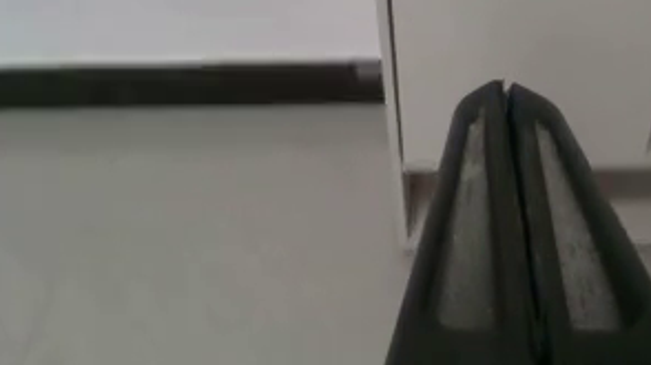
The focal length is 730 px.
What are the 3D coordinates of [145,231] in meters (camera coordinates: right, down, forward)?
(-0.193, 0.052, 0.853)

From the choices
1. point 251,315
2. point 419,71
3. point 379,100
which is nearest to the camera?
point 419,71

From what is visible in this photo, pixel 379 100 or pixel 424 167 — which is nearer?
pixel 424 167

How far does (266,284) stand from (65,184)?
29.4cm

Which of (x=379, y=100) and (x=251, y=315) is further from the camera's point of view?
(x=379, y=100)

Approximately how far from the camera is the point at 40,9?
0.908 meters

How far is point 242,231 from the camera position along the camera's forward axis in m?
0.834

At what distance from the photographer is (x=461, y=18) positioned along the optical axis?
55.3 centimetres

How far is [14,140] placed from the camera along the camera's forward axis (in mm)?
977

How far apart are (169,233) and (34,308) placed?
5.76 inches

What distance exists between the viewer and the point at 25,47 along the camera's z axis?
0.951 meters

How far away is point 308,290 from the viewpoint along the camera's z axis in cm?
76.9

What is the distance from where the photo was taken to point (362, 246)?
2.615 ft

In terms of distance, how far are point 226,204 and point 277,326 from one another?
0.579ft

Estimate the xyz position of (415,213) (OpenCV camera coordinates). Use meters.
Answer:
(0.093, 0.031, 0.747)

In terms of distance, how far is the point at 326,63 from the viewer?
906 mm

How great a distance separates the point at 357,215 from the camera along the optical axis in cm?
82.6

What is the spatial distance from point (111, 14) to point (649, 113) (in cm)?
62.1

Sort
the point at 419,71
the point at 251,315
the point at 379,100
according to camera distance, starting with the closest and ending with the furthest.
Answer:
the point at 419,71 < the point at 251,315 < the point at 379,100

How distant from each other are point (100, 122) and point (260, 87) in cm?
20.4

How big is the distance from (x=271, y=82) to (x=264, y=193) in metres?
0.155

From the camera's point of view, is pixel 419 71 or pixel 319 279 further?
pixel 319 279

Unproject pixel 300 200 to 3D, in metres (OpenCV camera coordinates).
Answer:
(-0.026, 0.019, 0.852)
